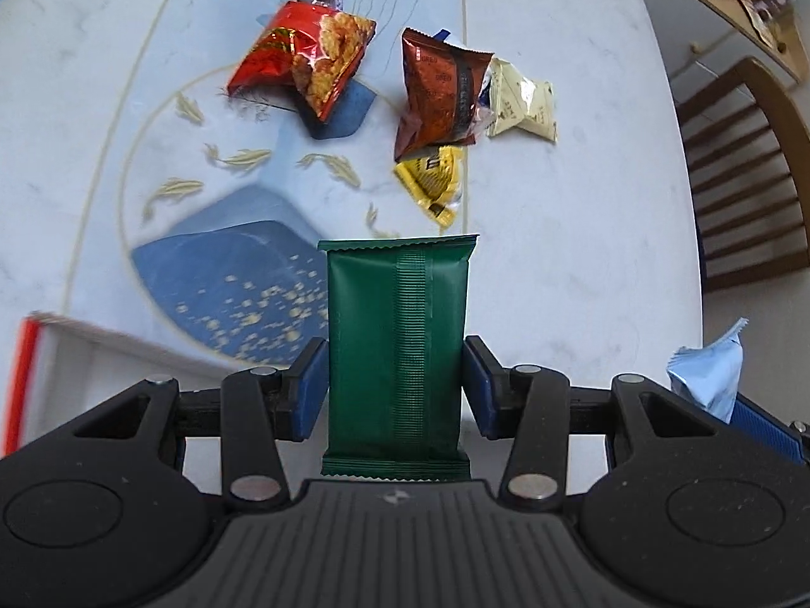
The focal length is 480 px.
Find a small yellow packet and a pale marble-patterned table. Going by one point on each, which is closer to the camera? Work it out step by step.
Small yellow packet: pixel (432, 184), depth ≈ 35.9 cm
Pale marble-patterned table: pixel (577, 244), depth ≈ 41.4 cm
Comparison: 35.9 < 41.4
Closer: small yellow packet
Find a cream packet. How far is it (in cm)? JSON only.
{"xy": [522, 102], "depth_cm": 39.6}
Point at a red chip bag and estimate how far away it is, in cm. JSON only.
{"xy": [306, 57], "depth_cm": 31.5}
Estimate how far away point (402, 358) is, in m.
0.147
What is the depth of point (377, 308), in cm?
14.9
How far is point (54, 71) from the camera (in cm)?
30.6
